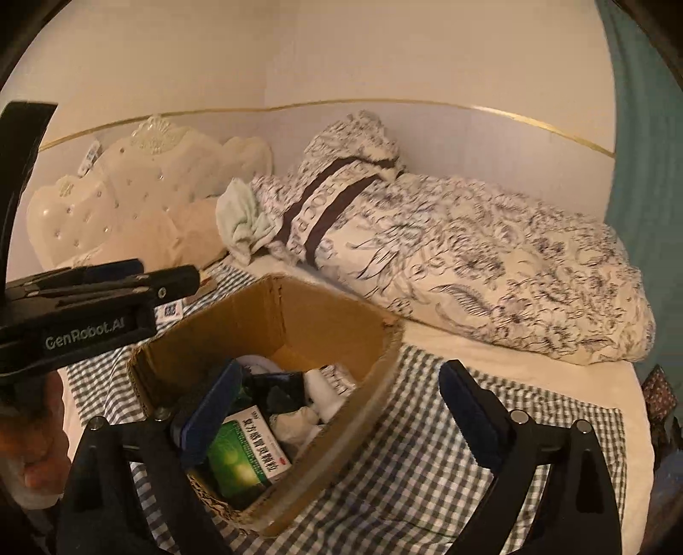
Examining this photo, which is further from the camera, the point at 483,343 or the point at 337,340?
the point at 483,343

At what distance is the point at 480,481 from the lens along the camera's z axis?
24.3 cm

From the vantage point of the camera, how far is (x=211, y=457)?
204mm

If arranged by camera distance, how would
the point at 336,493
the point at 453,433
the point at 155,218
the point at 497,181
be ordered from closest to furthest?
the point at 336,493, the point at 453,433, the point at 155,218, the point at 497,181

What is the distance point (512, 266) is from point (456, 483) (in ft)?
1.442

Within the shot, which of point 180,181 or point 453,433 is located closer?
point 453,433

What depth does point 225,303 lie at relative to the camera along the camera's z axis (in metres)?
0.343

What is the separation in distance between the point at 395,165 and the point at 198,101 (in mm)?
1257

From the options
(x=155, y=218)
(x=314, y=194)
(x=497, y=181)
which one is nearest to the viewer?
(x=314, y=194)

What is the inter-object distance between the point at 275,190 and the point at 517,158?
992mm

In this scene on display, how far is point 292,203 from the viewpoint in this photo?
63.4cm

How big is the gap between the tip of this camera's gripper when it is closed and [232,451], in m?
0.190

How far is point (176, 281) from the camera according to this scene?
0.401ft

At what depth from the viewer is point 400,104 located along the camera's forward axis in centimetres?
103.9

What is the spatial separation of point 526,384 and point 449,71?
1.258 m

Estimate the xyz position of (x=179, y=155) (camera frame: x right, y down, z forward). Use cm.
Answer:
(-87.3, -71.2, 110.4)

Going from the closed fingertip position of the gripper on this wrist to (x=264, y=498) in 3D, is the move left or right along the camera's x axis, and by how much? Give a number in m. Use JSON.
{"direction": "left", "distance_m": 0.053}

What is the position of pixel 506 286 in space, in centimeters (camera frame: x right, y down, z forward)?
(33.3, -0.2, 45.7)

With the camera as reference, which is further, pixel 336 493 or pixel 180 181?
pixel 180 181

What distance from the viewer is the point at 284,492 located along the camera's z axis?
0.480 ft

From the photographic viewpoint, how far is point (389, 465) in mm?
282

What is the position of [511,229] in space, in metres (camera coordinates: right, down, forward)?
(0.449, -0.153, 0.578)

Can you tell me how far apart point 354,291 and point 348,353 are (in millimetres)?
277

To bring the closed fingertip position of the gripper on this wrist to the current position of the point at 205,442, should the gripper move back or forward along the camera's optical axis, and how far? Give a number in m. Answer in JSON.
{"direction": "back", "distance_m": 0.051}

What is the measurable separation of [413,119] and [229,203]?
3.030 ft

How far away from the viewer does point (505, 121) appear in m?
0.800

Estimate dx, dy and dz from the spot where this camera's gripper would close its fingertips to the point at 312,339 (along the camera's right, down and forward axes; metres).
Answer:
(-0.047, 0.047, 0.288)
